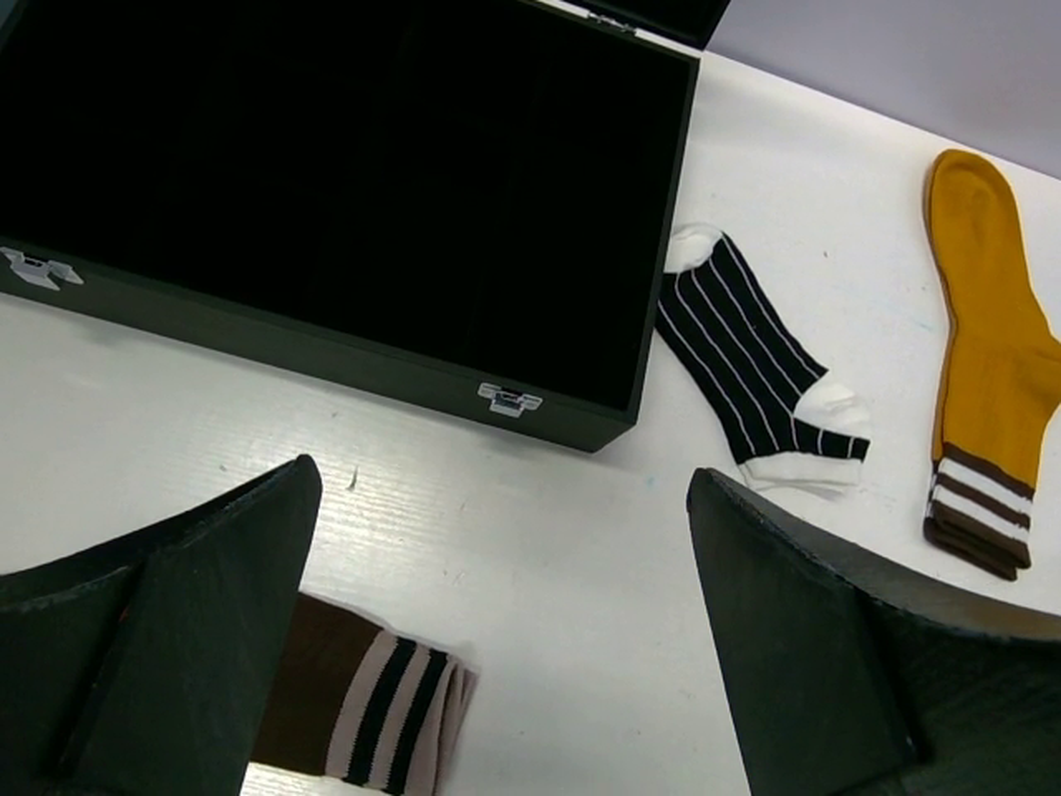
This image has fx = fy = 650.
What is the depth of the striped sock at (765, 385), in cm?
41.5
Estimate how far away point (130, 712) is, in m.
0.080
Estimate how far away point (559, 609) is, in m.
0.367
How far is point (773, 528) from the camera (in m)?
0.105
